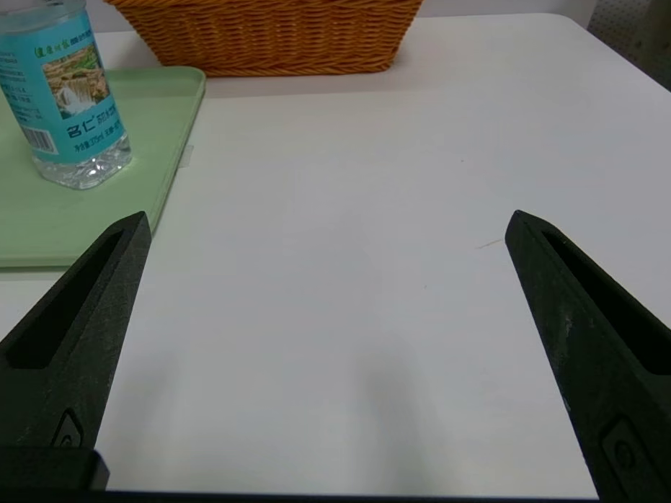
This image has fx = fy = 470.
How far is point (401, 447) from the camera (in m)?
0.184
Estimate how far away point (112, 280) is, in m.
0.094
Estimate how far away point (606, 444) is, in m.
0.076
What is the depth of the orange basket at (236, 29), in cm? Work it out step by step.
Real size ≈ 23.9 cm
Edges: (136, 30), (406, 30)
Apparent size = 406 - 136 = 270 px
Depth = focal length · real size / apparent size = 470 · 23.9 / 270 = 41.6 cm
